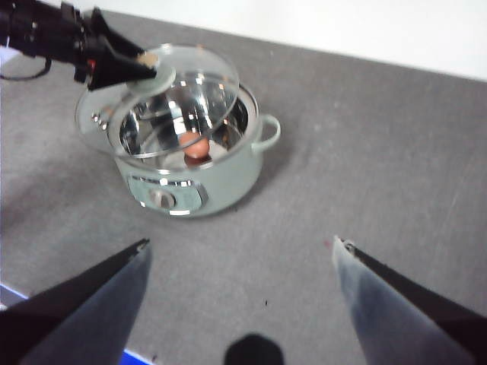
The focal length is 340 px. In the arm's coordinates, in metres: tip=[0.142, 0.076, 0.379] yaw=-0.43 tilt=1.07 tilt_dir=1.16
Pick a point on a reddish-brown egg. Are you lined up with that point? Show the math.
Reddish-brown egg: at (196, 146)
Spot straight below the gripper: below the image
Offset right in the image ≈ -0.092 m
Offset up in the image ≈ 0.324 m
Image right, in the arm's axes = (cos(yaw), sin(yaw)) = (cos(-0.43), sin(-0.43)) = (0.909, -0.417)
Image up, in the arm's axes = (-sin(yaw), cos(yaw)) = (0.417, 0.909)
Move = offset right * image right + offset up * image up = -0.092 * (0.909, -0.417) + 0.324 * (0.417, 0.909) = (0.051, 0.333) m
New position = tip + move = (0.142, 0.076) + (0.051, 0.333) = (0.193, 0.409) m
Distance to move = sqrt(0.051^2 + 0.333^2) = 0.337 m
Lined up (within 0.02 m)? 0.337 >= 0.02, so no
